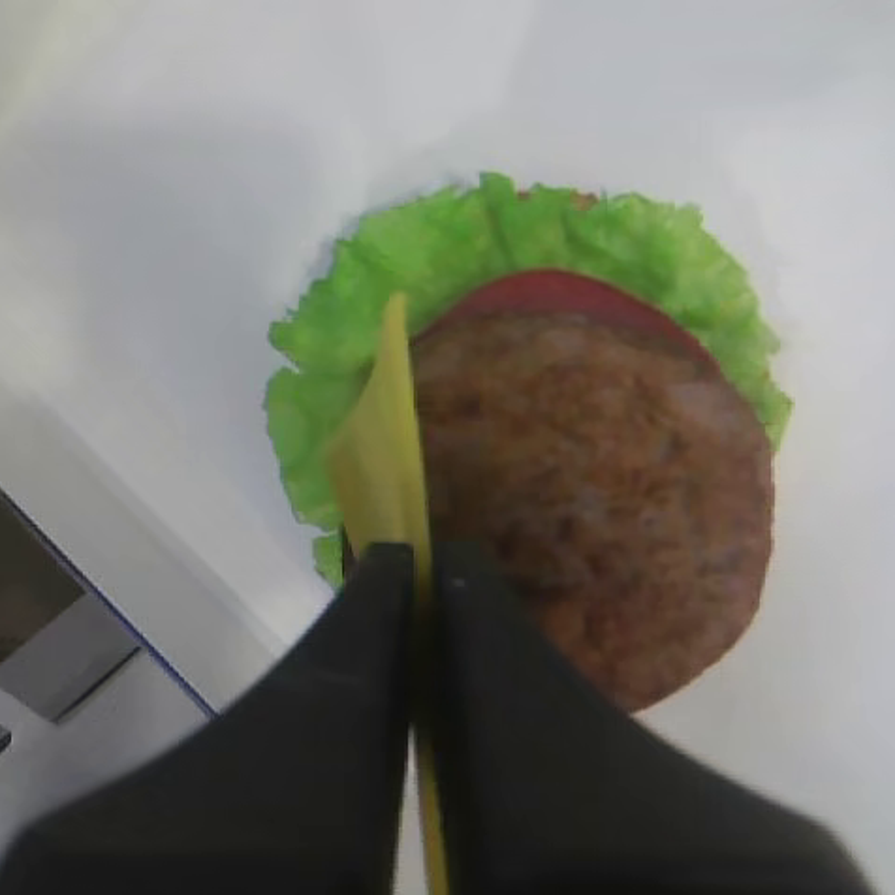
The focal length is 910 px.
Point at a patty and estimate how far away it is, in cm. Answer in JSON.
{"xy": [593, 450], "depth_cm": 18.6}
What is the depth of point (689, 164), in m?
0.216
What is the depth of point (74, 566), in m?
0.251
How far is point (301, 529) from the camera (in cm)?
25.2
